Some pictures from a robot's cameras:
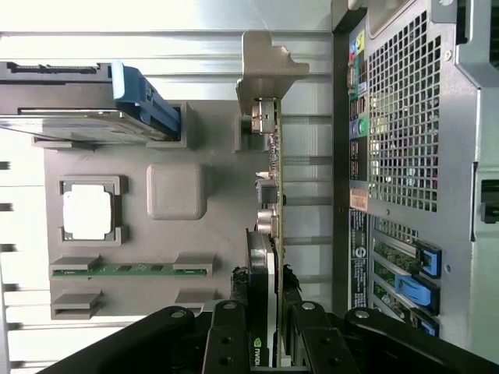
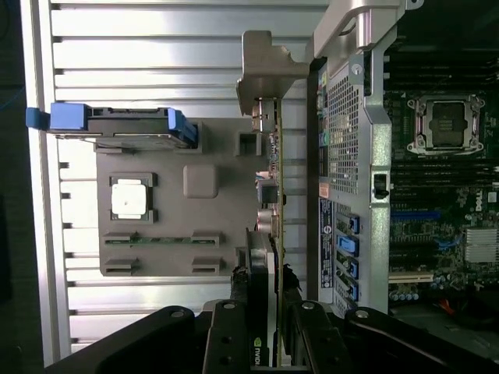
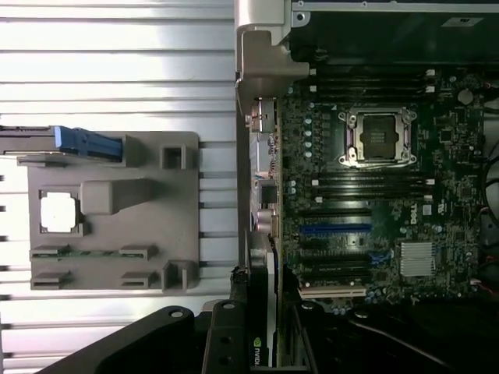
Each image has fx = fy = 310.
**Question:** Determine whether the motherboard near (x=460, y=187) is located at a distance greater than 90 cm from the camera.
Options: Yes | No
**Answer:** No

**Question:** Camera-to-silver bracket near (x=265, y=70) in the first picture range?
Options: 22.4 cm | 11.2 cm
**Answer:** 11.2 cm

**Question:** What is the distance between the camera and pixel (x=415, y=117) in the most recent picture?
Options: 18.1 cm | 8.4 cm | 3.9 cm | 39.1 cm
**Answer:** 39.1 cm

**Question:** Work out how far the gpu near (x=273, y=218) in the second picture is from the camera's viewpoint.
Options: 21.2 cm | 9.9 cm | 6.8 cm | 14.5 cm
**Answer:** 14.5 cm

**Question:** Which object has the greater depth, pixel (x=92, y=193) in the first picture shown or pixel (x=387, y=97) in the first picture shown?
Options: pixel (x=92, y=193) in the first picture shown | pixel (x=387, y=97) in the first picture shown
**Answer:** pixel (x=92, y=193) in the first picture shown

